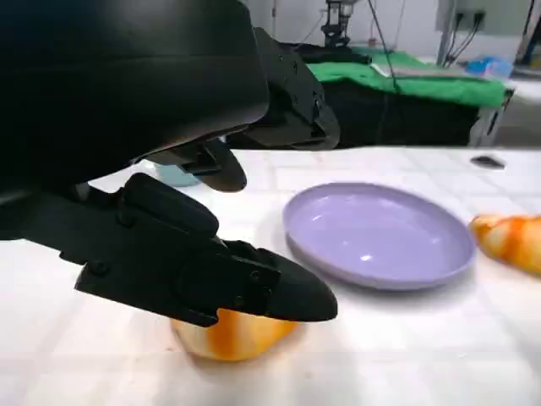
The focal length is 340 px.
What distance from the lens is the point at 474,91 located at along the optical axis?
0.860 m

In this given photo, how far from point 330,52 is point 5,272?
1.148 meters

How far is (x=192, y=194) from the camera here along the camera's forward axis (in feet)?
1.478

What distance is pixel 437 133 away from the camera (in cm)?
91.9

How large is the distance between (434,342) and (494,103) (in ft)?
2.808

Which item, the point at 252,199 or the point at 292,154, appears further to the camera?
the point at 292,154

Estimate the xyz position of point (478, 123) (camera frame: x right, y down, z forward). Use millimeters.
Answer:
(559, -225, 909)

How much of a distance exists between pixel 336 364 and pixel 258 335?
0.196ft

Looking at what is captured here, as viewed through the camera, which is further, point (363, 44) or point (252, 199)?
point (363, 44)

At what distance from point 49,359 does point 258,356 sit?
0.143 meters

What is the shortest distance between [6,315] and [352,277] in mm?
278

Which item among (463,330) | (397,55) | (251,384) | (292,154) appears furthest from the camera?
(397,55)

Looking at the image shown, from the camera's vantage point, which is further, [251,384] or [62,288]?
[62,288]

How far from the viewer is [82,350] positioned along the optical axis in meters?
0.232

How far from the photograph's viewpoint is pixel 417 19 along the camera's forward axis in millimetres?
1901

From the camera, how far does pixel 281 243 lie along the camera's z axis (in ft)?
1.180

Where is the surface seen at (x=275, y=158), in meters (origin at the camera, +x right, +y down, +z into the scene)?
(0.000, -0.079, 0.578)

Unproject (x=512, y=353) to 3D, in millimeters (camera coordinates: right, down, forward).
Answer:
(179, 113, 248)

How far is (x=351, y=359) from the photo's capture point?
0.778ft

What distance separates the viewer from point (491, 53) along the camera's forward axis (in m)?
1.739

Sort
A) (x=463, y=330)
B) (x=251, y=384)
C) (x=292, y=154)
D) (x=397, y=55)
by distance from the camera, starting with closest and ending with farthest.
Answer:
(x=251, y=384)
(x=463, y=330)
(x=292, y=154)
(x=397, y=55)

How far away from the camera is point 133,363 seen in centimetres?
22.6

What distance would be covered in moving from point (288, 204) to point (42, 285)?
0.246m
